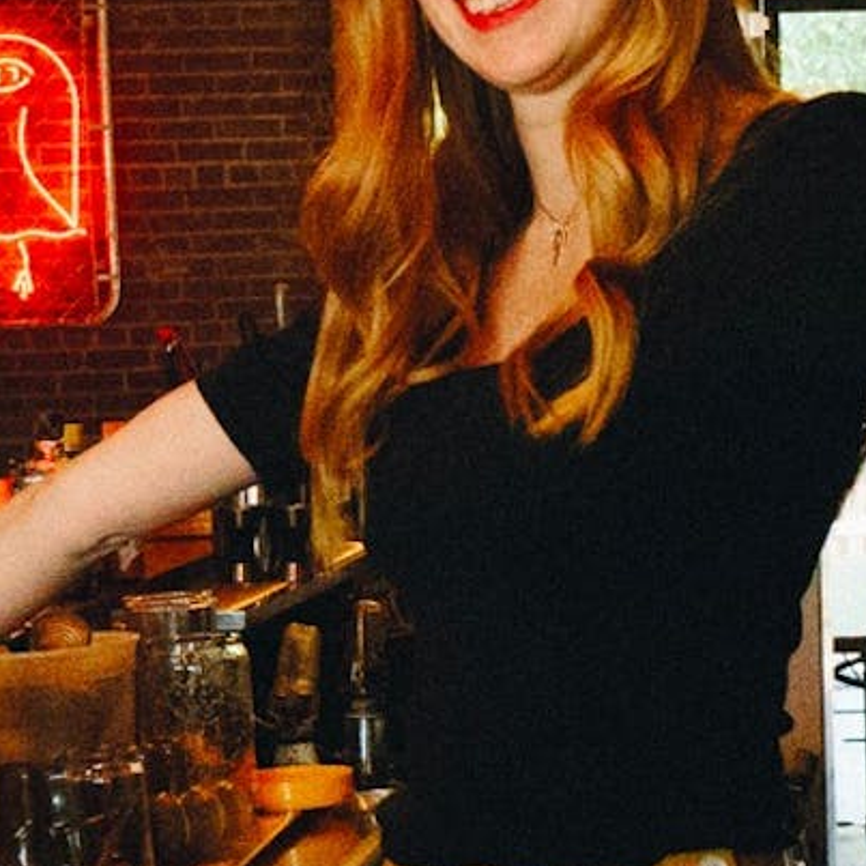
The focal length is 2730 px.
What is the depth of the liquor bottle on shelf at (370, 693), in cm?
366.4
